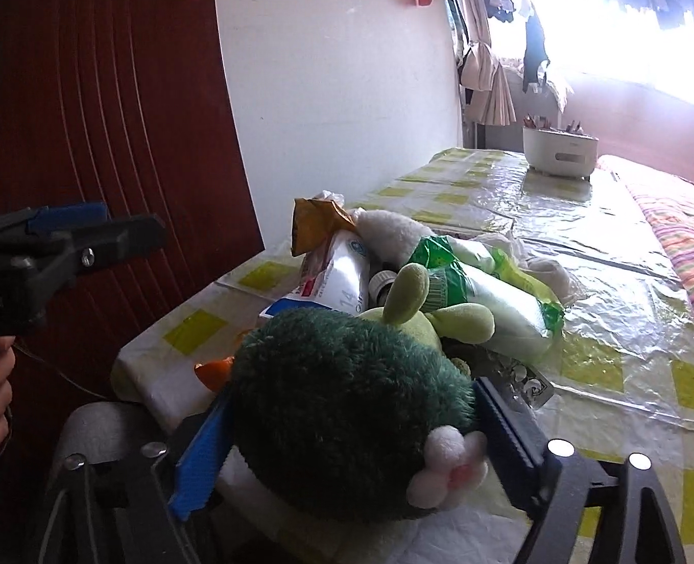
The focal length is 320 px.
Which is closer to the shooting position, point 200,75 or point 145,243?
point 145,243

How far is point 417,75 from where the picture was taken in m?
1.042

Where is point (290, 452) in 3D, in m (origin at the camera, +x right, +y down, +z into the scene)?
(-0.018, 0.053, 0.087)

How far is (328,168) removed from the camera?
779 millimetres

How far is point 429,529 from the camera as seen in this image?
115 millimetres

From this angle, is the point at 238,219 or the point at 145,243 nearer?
the point at 145,243

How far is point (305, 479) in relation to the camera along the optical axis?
0.087 metres

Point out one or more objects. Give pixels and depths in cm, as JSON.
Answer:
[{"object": "dark green plush toy", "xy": [344, 407], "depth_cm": 8.9}]

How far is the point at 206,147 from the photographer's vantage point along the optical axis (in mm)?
358

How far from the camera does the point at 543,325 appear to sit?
157mm

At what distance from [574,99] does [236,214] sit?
8.856 feet

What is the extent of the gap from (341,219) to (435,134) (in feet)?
4.003

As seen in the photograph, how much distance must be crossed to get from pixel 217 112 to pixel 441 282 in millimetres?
370

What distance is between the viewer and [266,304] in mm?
311

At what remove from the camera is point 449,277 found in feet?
0.542

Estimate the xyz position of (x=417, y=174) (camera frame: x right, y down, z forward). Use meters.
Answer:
(0.166, -0.257, 0.706)

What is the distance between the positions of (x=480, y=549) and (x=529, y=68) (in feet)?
7.148

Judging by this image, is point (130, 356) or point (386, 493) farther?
point (130, 356)
